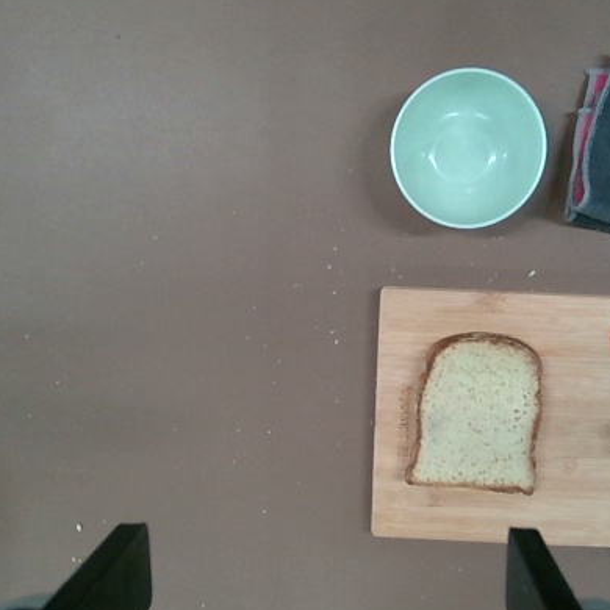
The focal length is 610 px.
Is the darker bread slice seen at (480,393) more than 5 cm in width?
Answer: Yes
Planning a pinch grasp: is the green bowl narrower than the 9 cm finger gap?
Answer: No
what is distance of the cutting board to the camera
Use centimeters.
Answer: 55.8 cm
What's the distance to the green bowl from the camera position in centimeters?
Answer: 49.6 cm
Estimate the camera's range to the darker bread slice seen at (480,393). Use centimeters.
Answer: 53.6 cm
